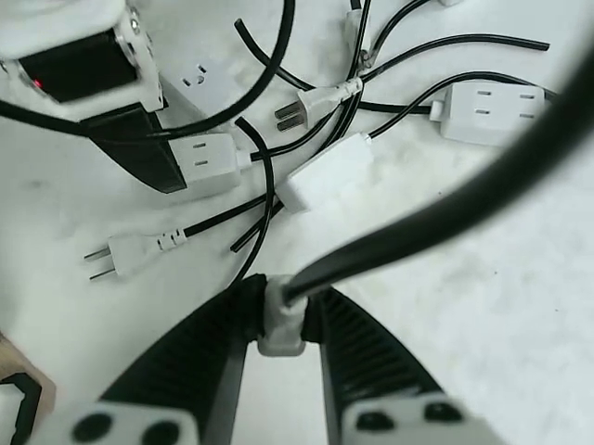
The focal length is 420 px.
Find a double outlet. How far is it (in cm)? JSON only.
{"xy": [486, 109], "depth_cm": 22.2}
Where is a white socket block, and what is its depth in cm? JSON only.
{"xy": [325, 171], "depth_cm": 20.5}
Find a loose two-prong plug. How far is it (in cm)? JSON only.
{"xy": [115, 256], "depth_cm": 22.0}
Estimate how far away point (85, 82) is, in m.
0.139
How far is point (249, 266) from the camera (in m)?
0.221
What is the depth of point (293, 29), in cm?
26.7
